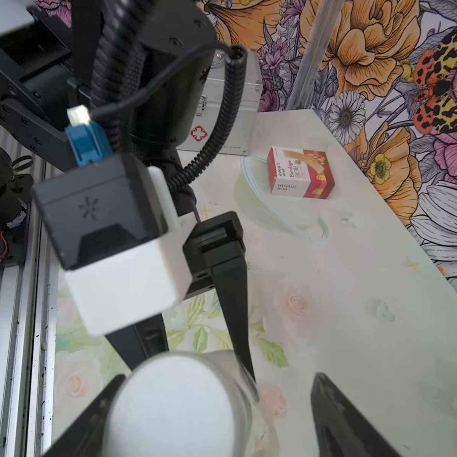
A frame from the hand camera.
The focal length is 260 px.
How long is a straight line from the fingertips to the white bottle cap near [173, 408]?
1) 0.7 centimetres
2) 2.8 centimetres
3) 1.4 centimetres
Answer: 2) 2.8 centimetres
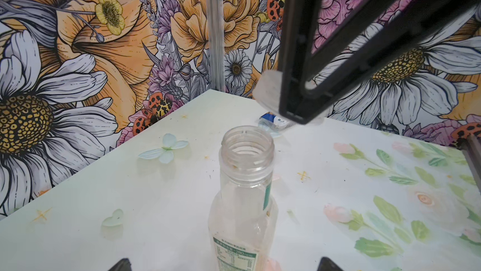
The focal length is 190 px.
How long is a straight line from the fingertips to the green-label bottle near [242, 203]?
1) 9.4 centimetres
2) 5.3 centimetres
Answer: 2) 5.3 centimetres
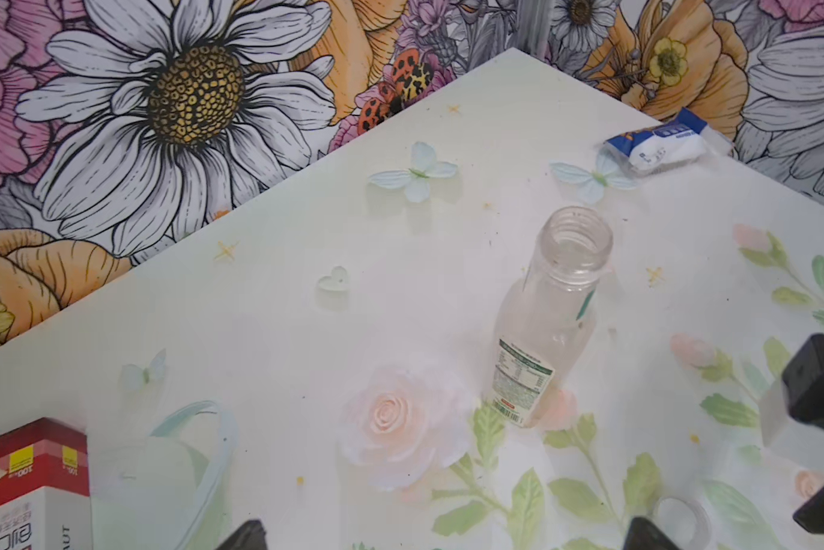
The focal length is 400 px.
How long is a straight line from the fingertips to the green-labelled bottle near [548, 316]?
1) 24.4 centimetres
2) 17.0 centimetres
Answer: 2) 17.0 centimetres
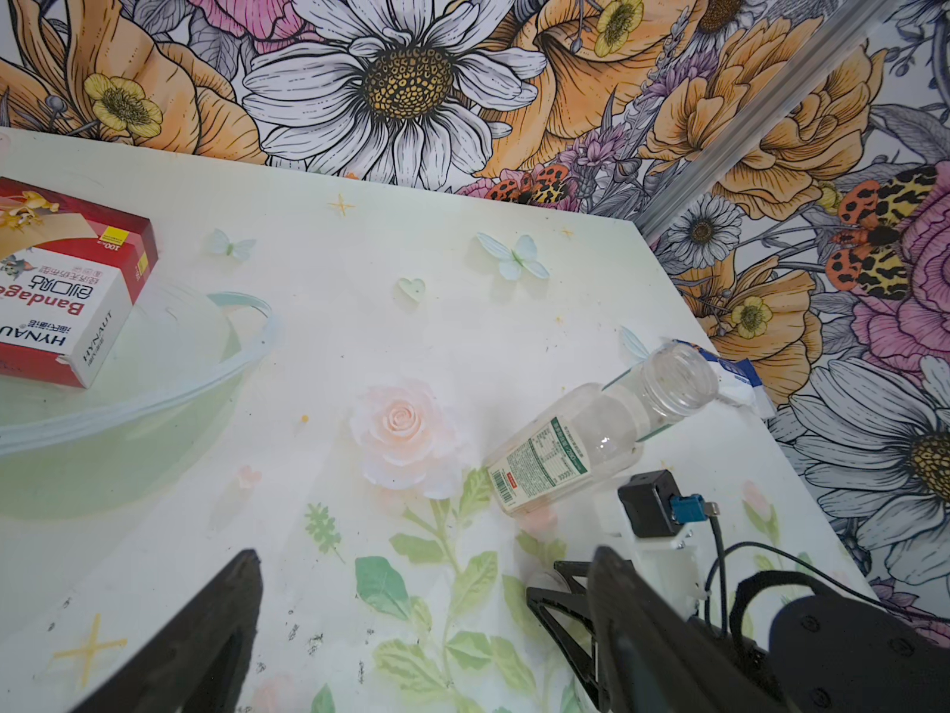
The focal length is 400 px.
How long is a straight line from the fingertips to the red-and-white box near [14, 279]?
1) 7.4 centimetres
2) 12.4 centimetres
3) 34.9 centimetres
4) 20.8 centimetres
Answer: 3) 34.9 centimetres
